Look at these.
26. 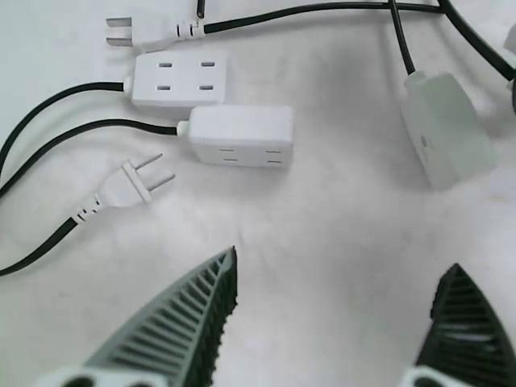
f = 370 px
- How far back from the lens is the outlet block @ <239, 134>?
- 15.4 cm
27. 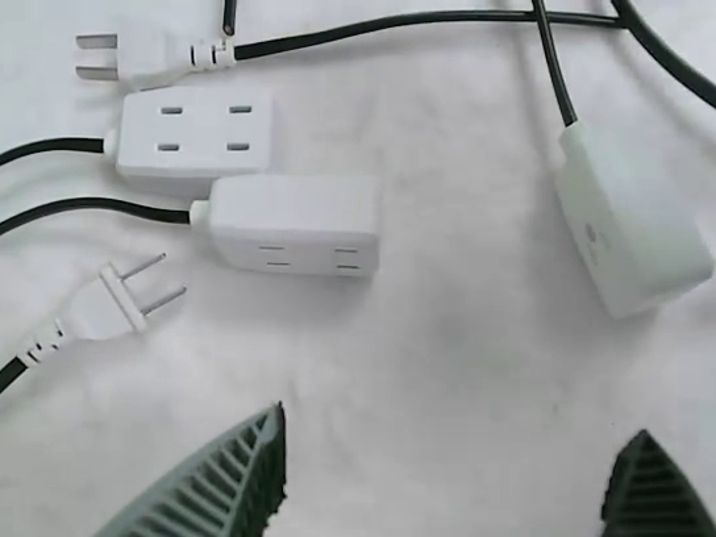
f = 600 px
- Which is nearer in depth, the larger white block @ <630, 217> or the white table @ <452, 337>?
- the larger white block
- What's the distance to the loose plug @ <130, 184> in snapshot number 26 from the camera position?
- 17.1 cm
